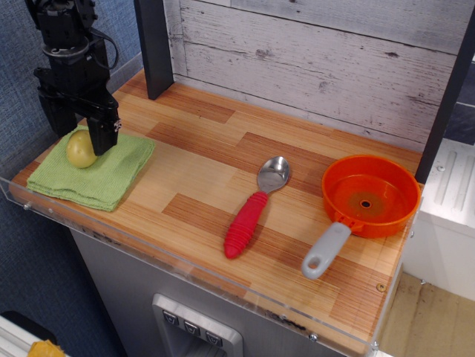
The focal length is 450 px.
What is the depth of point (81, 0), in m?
0.37
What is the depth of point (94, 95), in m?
0.42
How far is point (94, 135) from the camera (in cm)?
43.3
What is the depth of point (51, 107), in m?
0.45
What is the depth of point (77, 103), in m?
0.44
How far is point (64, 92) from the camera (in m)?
0.42
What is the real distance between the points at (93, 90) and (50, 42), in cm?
5.8
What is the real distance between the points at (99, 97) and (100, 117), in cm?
1.8
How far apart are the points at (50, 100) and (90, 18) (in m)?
0.10
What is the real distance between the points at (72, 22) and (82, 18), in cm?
0.9
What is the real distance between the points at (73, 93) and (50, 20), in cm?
6.8
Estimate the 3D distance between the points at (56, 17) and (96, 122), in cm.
9.5
